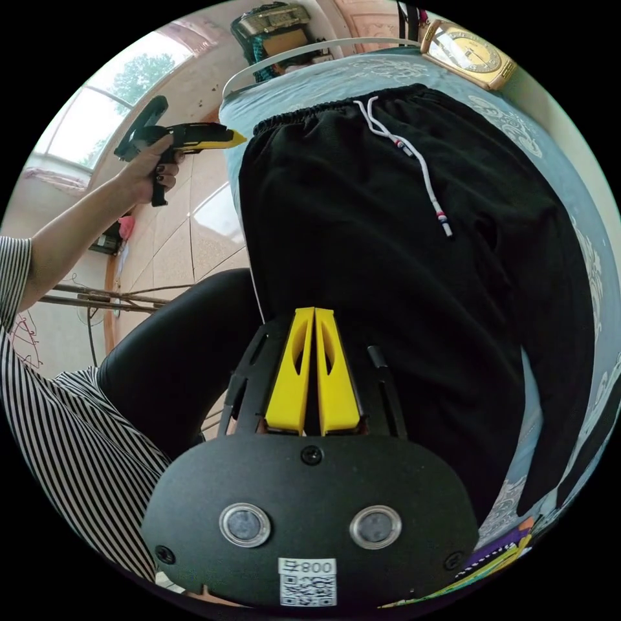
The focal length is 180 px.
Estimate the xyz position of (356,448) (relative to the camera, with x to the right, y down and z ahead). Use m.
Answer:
(0.013, 0.039, 0.045)

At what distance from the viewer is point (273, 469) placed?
4.0 centimetres

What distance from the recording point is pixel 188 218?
137.7cm

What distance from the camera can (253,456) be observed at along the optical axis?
4.2 centimetres

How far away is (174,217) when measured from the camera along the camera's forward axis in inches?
59.09

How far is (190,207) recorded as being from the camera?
4.521ft

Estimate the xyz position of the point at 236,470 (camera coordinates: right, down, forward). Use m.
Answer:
(-0.022, 0.044, 0.038)

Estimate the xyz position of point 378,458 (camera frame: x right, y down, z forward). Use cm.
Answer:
(2.0, 4.2, 4.3)

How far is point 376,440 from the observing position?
0.154 ft

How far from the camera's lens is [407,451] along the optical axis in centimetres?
4.3

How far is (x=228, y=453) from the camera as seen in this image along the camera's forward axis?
0.138 feet

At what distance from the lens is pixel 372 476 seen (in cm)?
3.8
